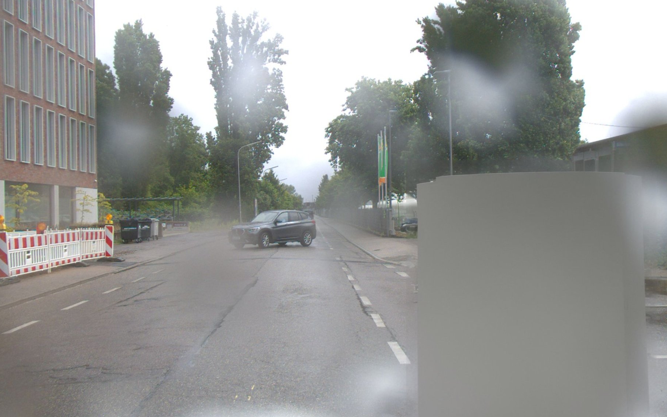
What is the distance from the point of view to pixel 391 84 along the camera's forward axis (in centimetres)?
4832

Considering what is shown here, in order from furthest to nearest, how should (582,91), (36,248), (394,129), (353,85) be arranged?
(353,85) > (394,129) > (582,91) > (36,248)

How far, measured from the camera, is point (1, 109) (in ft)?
91.2

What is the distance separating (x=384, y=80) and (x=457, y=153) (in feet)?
50.4

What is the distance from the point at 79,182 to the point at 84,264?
781 inches

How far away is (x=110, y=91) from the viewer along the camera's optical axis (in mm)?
75180

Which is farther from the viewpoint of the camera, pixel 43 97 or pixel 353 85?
pixel 353 85

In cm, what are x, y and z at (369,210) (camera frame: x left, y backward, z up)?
(-285, -4709, -16)

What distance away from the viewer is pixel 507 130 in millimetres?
22537

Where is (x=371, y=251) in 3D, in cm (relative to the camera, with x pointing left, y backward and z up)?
(-145, -2268, -158)

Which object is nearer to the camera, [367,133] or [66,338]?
[66,338]

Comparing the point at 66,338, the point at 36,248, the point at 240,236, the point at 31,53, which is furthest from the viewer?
the point at 31,53

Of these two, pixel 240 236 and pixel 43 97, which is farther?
pixel 43 97

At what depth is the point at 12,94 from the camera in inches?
1130

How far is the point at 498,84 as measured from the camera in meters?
22.5

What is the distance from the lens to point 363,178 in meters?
47.9

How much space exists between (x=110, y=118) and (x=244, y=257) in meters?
66.3

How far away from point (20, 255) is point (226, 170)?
65.6 metres

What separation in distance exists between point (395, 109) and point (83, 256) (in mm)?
31697

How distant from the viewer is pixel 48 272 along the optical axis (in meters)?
15.2

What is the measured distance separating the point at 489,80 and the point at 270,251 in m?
10.4

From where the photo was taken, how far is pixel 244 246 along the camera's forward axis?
23966 mm

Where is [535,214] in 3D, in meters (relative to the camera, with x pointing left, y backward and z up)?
(-7.67, -22.45, -0.21)
